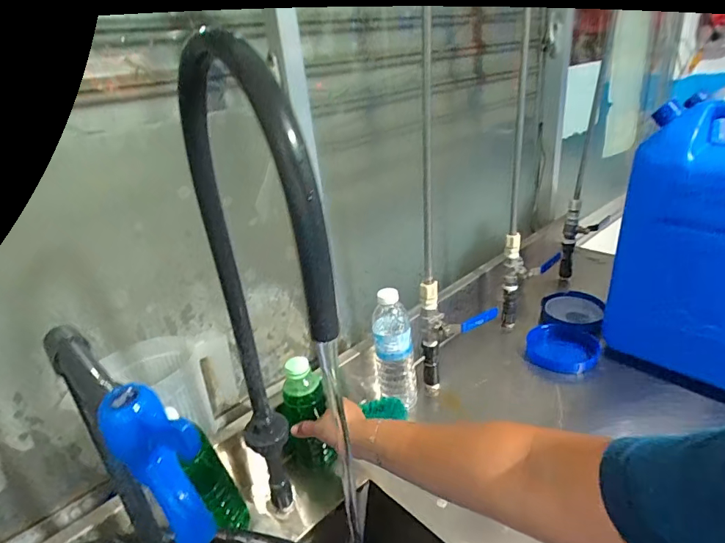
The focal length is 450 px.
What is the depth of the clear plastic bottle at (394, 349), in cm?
72.5
